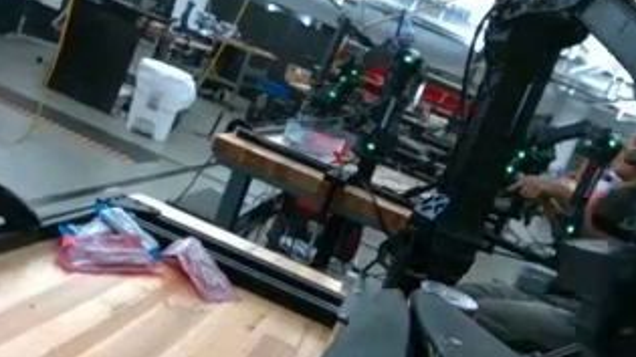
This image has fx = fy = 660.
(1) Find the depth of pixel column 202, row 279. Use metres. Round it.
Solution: 0.72 metres
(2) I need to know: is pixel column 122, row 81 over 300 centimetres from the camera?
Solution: yes
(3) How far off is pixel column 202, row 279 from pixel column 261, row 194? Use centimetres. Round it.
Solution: 145 centimetres
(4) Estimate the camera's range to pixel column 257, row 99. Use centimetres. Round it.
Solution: 548 centimetres
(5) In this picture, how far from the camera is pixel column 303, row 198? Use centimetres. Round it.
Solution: 184 centimetres
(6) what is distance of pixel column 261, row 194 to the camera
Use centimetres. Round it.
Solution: 217 centimetres
